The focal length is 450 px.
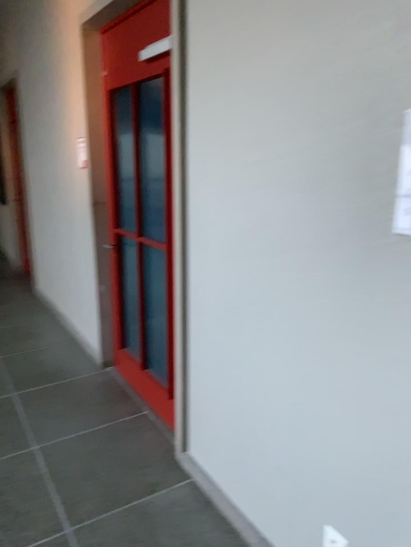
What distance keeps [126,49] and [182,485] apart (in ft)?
8.12

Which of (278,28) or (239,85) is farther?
(239,85)

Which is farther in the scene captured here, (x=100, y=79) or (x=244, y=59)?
(x=100, y=79)

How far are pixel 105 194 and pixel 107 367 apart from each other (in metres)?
1.32

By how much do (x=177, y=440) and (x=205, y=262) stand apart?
1045mm

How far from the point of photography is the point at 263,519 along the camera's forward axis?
6.23 ft

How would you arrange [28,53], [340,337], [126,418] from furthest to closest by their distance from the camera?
[28,53]
[126,418]
[340,337]

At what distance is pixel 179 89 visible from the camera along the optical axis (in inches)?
78.7

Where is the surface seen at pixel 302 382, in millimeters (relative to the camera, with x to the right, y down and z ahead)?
(342, 405, 1587)

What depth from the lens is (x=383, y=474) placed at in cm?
131

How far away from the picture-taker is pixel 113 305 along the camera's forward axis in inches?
133

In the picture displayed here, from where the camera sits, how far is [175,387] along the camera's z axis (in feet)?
7.73

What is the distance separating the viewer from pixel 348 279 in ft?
4.40

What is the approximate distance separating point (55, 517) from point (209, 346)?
1027 mm

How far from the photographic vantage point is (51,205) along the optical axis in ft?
15.2

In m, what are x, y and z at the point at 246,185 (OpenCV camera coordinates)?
(0.16, -0.31, 1.73)

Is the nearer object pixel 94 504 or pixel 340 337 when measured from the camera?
pixel 340 337

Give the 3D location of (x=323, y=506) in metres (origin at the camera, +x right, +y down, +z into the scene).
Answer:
(0.41, 0.83, 1.57)

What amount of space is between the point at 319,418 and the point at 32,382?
2.34 meters

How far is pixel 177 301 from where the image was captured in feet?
7.37

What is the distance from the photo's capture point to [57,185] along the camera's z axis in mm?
4344

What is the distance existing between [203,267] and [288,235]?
0.61m

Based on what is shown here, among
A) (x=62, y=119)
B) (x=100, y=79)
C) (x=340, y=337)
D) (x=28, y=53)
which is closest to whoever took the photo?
(x=340, y=337)
